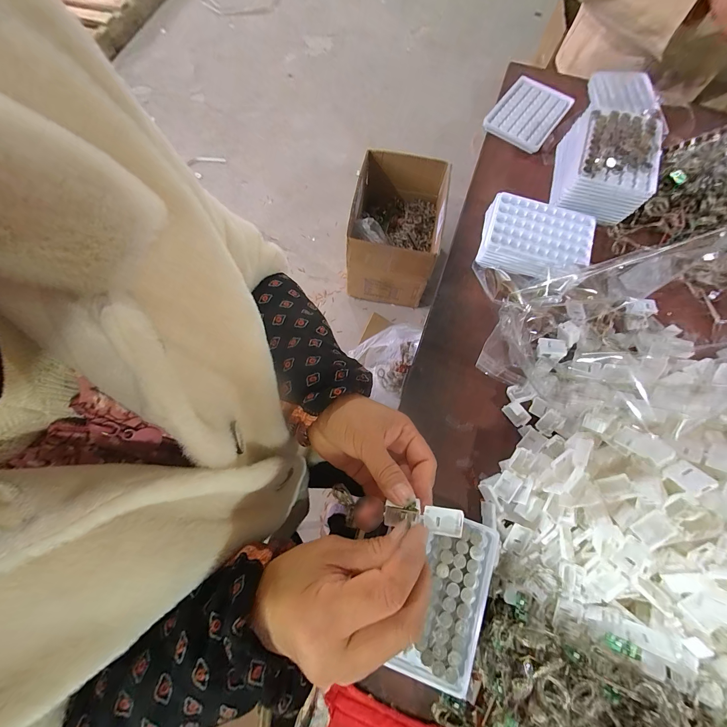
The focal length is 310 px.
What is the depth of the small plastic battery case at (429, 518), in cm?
22.6
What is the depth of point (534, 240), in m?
0.39
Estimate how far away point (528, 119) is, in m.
0.48
